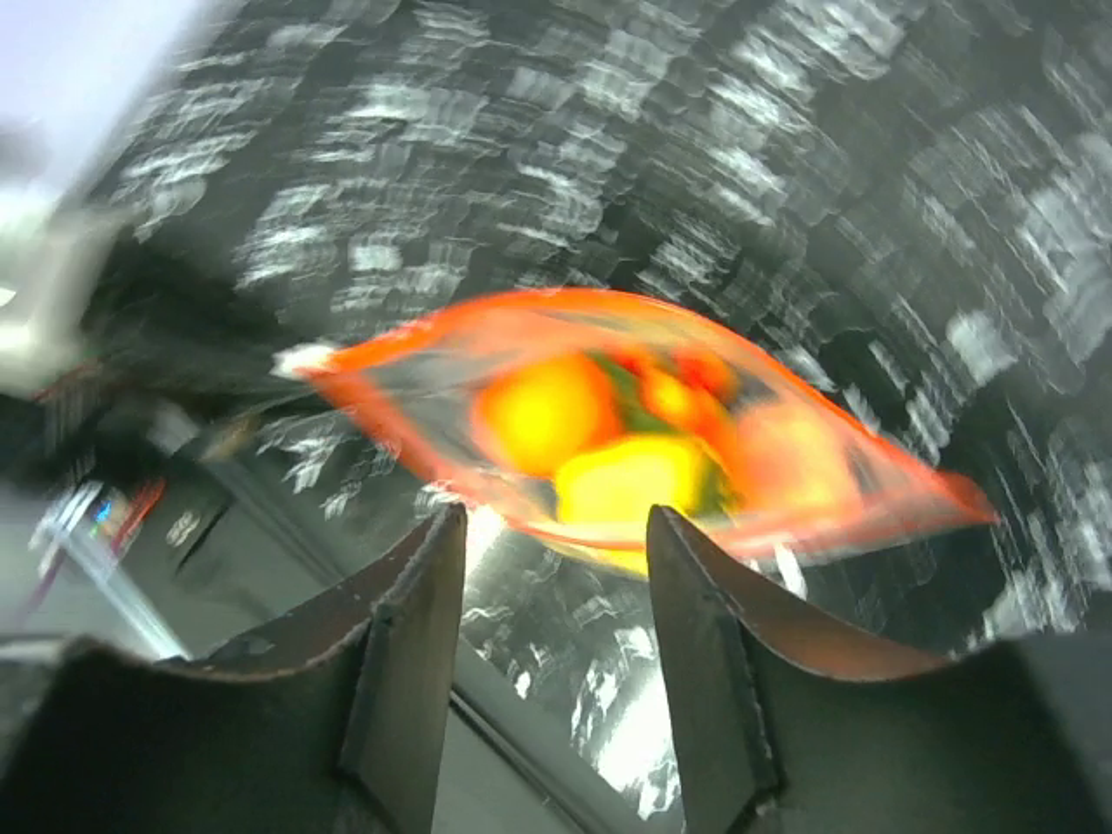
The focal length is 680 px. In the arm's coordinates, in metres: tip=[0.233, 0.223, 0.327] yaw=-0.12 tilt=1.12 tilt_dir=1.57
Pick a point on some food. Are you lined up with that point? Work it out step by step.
Food: at (546, 412)
Going straight down, the gripper lands at: (681, 562)
Gap right in the picture ≈ -0.055 m
Gap up in the picture ≈ 0.074 m
Picture right, in the arm's axes = (cos(yaw), sin(yaw)) = (cos(-0.12), sin(-0.12)) = (0.993, -0.120)
Picture up, in the arm's axes = (-sin(yaw), cos(yaw)) = (0.120, 0.993)
Move = gap right × picture right + gap up × picture up = -0.055 × (0.993, -0.120) + 0.074 × (0.120, 0.993) = (-0.046, 0.080) m
Target = tip + move = (0.233, 0.223) + (-0.046, 0.080) = (0.187, 0.303) m
Length of the move = √((-0.046)² + 0.080²) = 0.092 m
Lined up (within 0.02 m)? 0.092 ≥ 0.02, so no
